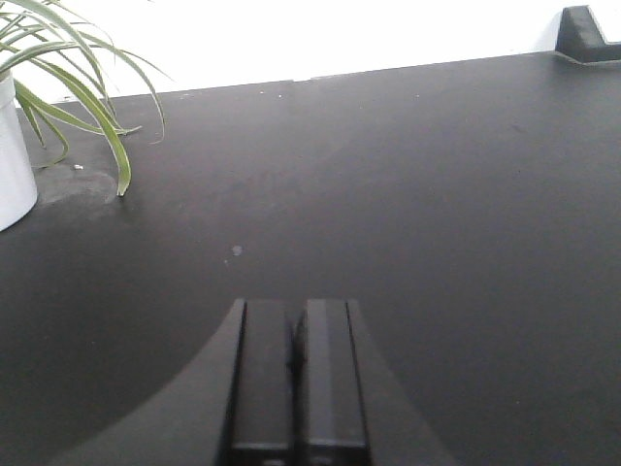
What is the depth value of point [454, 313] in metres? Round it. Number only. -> 0.31
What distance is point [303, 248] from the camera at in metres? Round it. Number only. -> 0.39
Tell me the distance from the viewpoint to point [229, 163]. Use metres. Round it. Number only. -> 0.55
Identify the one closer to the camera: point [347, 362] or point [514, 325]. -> point [347, 362]
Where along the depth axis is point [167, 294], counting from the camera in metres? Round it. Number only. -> 0.36
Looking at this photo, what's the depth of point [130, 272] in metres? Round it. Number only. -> 0.38
